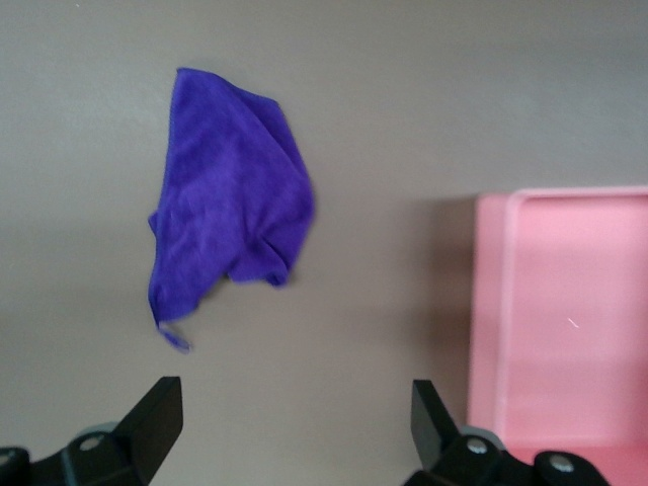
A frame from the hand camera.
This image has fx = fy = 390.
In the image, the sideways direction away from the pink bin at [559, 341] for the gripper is left.
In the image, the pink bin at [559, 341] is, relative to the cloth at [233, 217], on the right.
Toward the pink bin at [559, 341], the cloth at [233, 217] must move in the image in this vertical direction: down.
